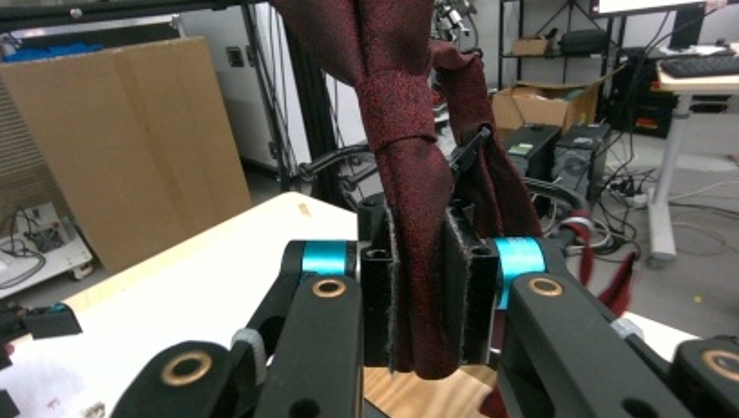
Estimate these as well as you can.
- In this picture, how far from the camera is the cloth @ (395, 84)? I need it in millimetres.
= 88
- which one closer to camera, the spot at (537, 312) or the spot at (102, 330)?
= spot at (537, 312)
